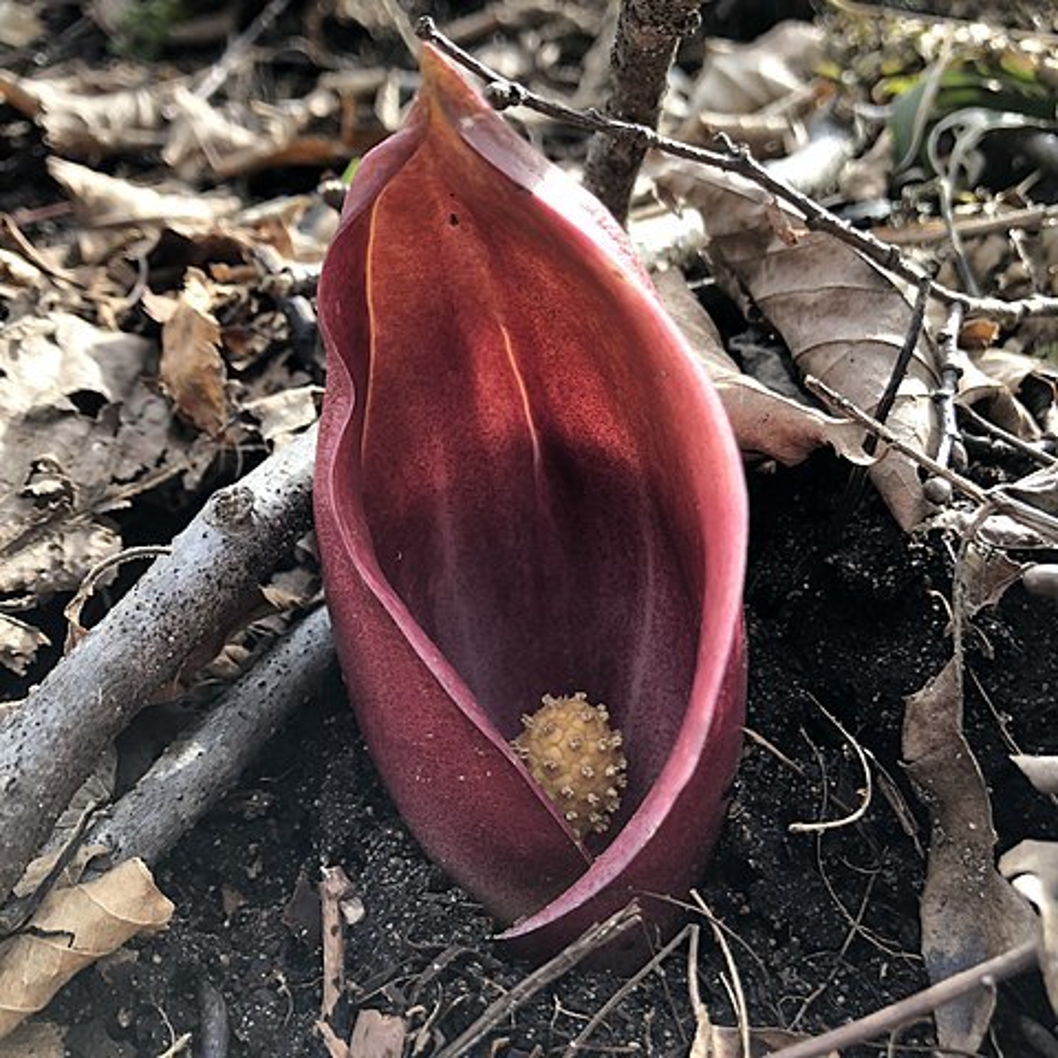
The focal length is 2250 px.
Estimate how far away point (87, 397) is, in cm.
37.3
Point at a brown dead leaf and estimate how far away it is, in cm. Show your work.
Position in the image: (957, 858)
Opposite edges: (940, 673), (979, 1043)
Span in the image = sqrt((979 - 940)**2 + (1043 - 673)**2) = 372 px
Actual span ~ 4.8 cm
Distance = focal length * actual span / span in the image = 2250 * 4.8 / 372 = 29.0 cm
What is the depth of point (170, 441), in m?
0.369
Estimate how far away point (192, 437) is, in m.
0.371
